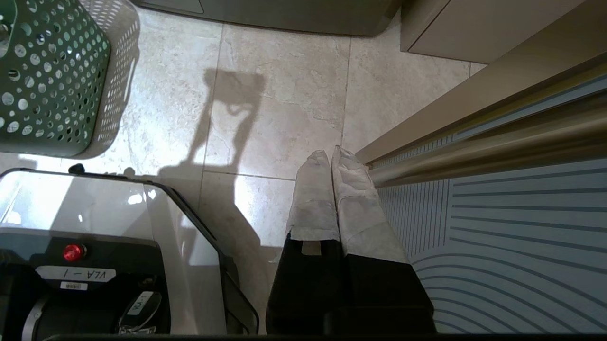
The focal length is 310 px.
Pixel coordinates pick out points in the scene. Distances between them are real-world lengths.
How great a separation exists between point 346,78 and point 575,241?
0.67 metres

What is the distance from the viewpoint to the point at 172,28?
2.530ft

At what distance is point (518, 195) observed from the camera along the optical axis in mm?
240

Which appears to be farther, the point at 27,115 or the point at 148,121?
the point at 148,121

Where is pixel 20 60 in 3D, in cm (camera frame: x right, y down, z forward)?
(-45.1, -17.4, 48.2)

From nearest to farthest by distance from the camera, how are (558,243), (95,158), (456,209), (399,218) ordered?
(558,243) → (456,209) → (399,218) → (95,158)

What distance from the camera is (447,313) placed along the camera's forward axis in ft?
1.03

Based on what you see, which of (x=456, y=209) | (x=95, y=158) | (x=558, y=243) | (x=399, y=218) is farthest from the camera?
(x=95, y=158)

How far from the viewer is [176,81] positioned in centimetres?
76.1

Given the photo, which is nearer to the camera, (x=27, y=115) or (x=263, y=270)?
(x=27, y=115)

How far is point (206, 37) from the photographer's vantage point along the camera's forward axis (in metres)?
0.78

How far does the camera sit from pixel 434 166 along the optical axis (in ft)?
0.76

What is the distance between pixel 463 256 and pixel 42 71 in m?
0.70

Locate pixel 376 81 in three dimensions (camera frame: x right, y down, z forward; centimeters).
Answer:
(18.8, -23.4, 79.7)

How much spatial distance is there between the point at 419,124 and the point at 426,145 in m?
0.03

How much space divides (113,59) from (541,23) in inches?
38.37

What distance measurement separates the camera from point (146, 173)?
73.8cm

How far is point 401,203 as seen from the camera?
468 mm

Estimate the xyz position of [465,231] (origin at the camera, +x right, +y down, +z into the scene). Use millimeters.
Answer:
(161, 61, 302)

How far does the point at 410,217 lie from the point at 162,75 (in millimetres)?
674

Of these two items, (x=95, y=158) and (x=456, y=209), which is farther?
(x=95, y=158)

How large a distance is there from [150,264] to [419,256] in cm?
40.9

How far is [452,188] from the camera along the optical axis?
1.093ft
